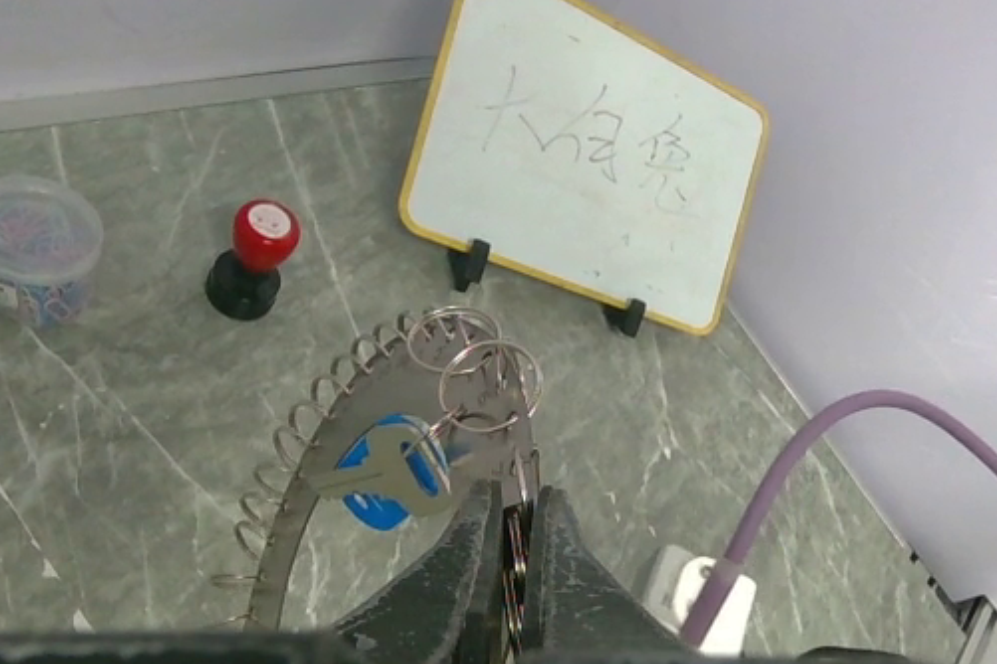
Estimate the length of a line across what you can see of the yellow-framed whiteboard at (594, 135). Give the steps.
Physical size ≈ 21.1 cm
Edges: (543, 279), (632, 32)
Size in the image = √((632 - 543)² + (279 - 32)²) = 263 px
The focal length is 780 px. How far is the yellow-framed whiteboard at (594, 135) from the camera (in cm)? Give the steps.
Distance = focal length · physical size / size in the image = 780 · 21.1 / 263 = 62.6 cm
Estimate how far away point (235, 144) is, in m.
0.537
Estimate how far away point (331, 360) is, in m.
0.502
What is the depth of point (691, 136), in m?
0.656
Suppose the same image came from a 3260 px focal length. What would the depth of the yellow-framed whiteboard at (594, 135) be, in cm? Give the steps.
Distance = focal length · physical size / size in the image = 3260 · 21.1 / 263 = 261.5 cm
